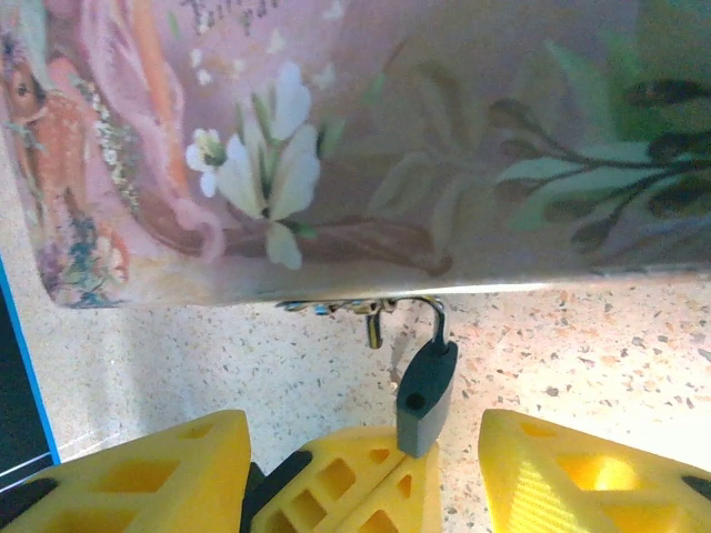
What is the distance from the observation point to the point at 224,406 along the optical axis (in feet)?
0.849

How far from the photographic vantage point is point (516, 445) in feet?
0.239

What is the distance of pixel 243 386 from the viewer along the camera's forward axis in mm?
243

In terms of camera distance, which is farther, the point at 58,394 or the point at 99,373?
the point at 58,394

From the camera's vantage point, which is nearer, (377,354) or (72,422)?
(377,354)

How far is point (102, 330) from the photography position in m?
0.348

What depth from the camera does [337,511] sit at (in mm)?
126

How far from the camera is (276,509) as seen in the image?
5.10 inches

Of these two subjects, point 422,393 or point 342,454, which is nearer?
point 422,393

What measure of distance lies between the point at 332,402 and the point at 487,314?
9.0 centimetres

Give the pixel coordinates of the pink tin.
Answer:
(444, 144)

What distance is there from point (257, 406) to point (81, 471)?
0.178m

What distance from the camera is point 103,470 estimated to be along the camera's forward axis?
0.067m

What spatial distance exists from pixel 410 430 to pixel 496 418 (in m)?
0.035

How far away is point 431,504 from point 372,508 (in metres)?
0.019

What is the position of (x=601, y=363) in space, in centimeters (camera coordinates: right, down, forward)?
(7.2, 2.7, 12.8)

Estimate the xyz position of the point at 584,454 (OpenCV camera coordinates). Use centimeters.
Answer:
(3.7, 3.0, 7.0)

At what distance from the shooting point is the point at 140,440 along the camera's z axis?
0.250 ft
